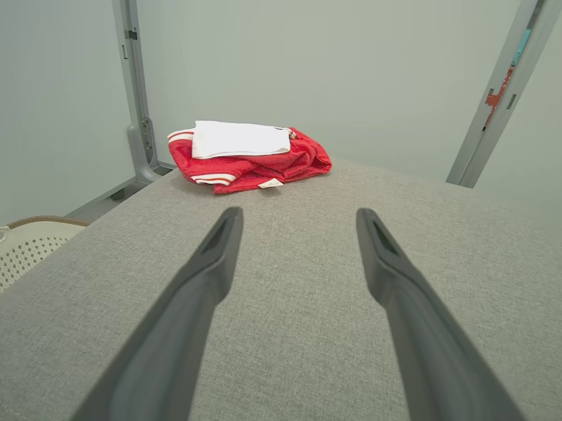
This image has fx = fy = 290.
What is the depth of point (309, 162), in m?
0.407
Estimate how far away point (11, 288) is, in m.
0.245
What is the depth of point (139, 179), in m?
0.926
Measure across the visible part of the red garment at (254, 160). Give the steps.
Real size ~ 22.3 cm
Edge pixels: (175, 162), (329, 159)
Size in the image = sqrt((329 - 175)**2 + (162 - 159)**2) = 154 px
